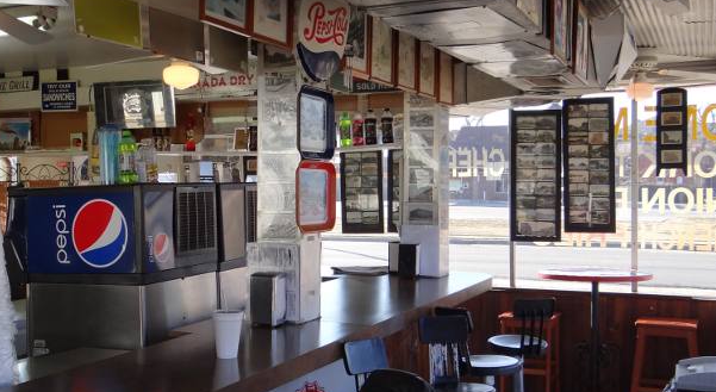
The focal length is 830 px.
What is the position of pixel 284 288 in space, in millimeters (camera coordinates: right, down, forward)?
(-342, 429, 3799)

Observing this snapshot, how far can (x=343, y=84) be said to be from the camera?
444cm

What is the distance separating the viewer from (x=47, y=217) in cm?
358

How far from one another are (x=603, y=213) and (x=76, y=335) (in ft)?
17.6

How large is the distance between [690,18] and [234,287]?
3753 millimetres

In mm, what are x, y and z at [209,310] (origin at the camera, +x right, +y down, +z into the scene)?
(-722, 554, 3977)

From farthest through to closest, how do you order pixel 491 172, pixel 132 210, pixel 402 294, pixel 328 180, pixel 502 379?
pixel 491 172
pixel 502 379
pixel 402 294
pixel 328 180
pixel 132 210

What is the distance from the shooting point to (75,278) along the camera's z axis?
11.5ft

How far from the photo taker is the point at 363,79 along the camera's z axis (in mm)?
4721

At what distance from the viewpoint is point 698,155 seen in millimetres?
7732

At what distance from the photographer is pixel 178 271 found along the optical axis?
3.69 m

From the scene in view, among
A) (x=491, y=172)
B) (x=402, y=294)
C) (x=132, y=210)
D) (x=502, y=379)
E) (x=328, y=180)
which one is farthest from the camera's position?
(x=491, y=172)

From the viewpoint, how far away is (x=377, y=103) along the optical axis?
7450 millimetres

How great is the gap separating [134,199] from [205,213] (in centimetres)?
58

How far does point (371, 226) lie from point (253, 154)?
1.30 metres

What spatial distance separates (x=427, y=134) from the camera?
20.5 ft

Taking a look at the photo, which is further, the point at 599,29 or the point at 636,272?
the point at 636,272

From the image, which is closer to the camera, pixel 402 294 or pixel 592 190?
pixel 402 294

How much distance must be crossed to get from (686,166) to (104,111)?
208 inches

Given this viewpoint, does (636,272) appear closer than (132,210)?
No

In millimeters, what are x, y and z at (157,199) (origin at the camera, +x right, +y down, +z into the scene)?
(-865, 15, 3543)

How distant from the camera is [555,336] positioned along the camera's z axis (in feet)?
23.1

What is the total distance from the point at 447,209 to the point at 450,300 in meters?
1.37
